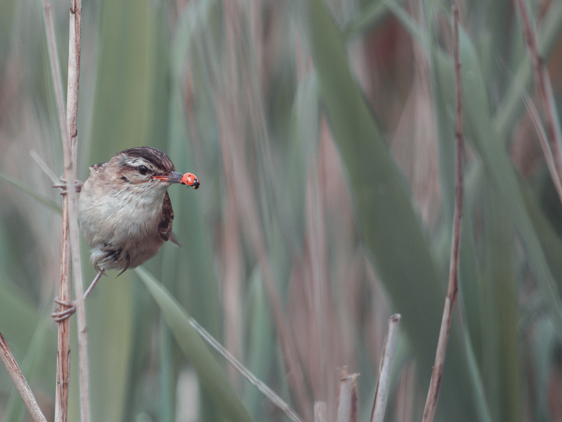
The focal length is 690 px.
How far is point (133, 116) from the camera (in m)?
0.28
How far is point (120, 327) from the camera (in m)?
0.28
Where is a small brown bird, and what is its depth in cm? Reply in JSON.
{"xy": [126, 211], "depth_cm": 30.0}
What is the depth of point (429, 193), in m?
0.39
